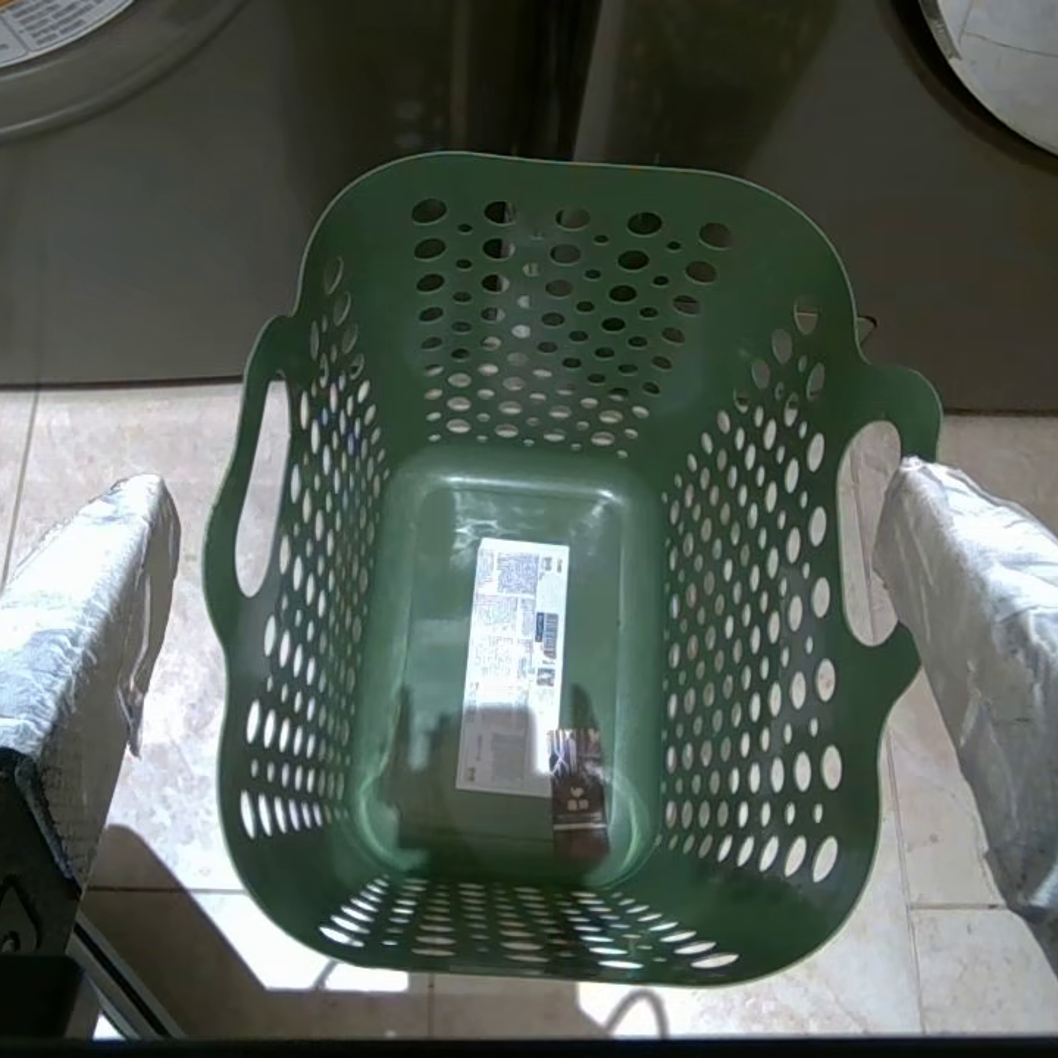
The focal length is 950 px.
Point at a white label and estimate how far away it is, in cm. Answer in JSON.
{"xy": [512, 663], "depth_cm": 72.1}
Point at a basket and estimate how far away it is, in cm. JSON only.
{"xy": [773, 443], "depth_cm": 53.1}
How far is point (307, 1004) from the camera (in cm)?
63.7
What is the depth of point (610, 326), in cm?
59.7
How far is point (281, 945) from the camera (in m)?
0.650
